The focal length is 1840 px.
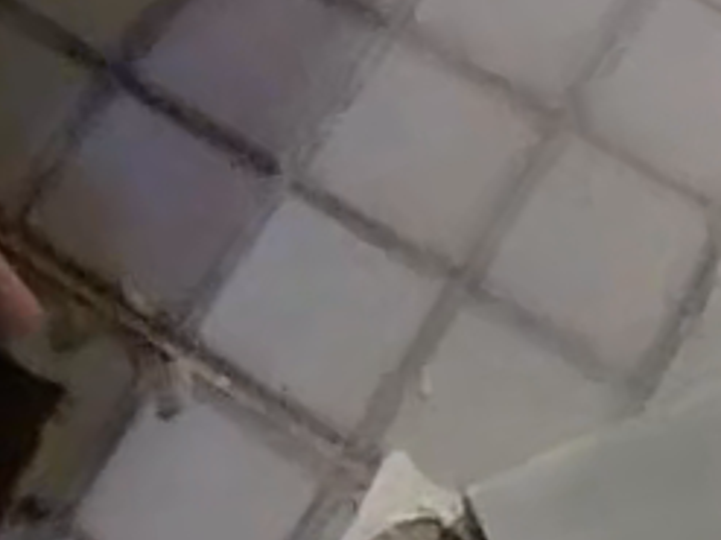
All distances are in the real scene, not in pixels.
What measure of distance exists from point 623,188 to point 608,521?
125mm

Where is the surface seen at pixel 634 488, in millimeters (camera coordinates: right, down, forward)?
(90, 72, 639)

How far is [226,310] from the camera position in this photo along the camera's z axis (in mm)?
653

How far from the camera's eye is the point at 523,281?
0.674m

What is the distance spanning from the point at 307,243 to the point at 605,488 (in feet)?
0.433

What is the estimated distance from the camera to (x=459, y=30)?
703mm

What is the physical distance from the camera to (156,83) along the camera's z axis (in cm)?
66.7

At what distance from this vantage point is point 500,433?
0.648 metres

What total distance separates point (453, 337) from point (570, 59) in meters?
0.119

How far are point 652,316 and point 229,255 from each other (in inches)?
5.90

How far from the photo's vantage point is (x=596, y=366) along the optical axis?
66.1 centimetres

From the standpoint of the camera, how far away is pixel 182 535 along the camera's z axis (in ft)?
2.057

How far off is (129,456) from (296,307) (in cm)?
8.0

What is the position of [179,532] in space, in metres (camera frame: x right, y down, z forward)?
(-0.061, 0.089, 0.627)

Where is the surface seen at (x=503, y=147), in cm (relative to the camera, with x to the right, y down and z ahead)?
(5.2, -4.5, 69.0)

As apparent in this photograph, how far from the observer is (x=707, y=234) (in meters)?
0.681

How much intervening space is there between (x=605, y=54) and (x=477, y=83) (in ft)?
0.161

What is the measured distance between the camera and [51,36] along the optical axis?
2.242 ft
